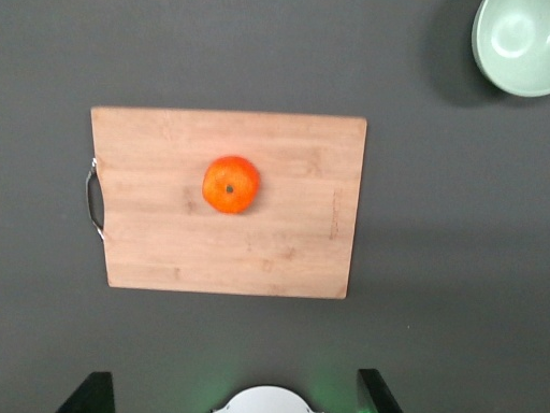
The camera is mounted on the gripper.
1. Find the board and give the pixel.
(293, 246)
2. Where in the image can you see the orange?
(230, 183)
